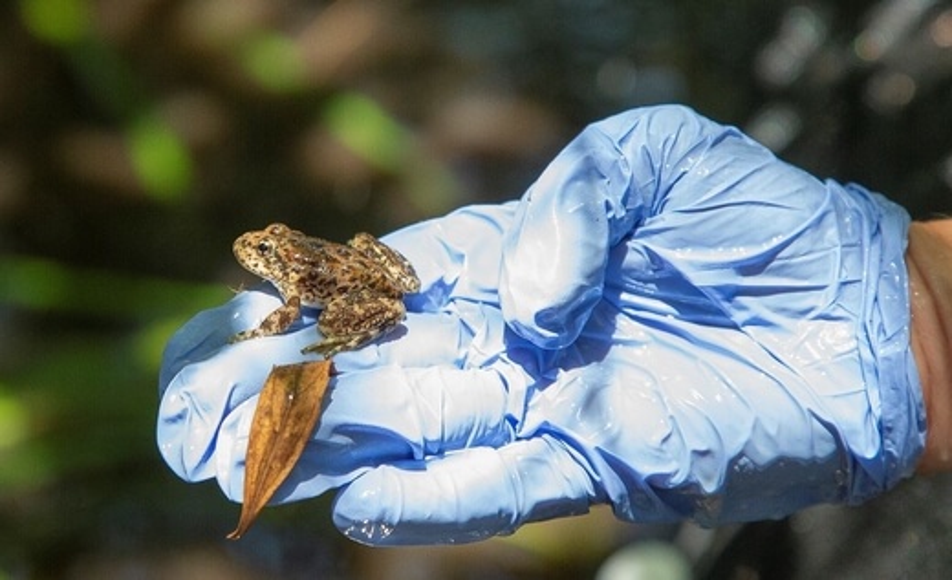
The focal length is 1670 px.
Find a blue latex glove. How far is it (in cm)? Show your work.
Position in the image: (597, 354)
Edge pixels: (158, 430), (905, 299)
Size in pixels = √((905 - 158)² + (430 - 299)²) = 758 px
Real size ≈ 18.1 cm
Depth = focal length · real size / size in pixels = 1670 · 18.1 / 758 = 39.9 cm
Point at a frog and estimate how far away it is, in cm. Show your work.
Position in the image: (328, 286)
Edge pixels: (235, 257), (403, 304)
Size in pixels = √((403 - 235)² + (304 - 257)²) = 174 px
Real size ≈ 4.3 cm
Depth = focal length · real size / size in pixels = 1670 · 4.3 / 174 = 41.3 cm
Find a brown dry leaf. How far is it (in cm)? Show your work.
Position in the image: (281, 432)
Edge pixels: (237, 538), (308, 363)
Size in pixels = √((308 - 237)² + (538 - 363)²) = 189 px
Real size ≈ 4.2 cm
Depth = focal length · real size / size in pixels = 1670 · 4.2 / 189 = 37.1 cm
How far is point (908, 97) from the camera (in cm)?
53.8
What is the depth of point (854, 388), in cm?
39.5
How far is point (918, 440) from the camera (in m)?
0.400
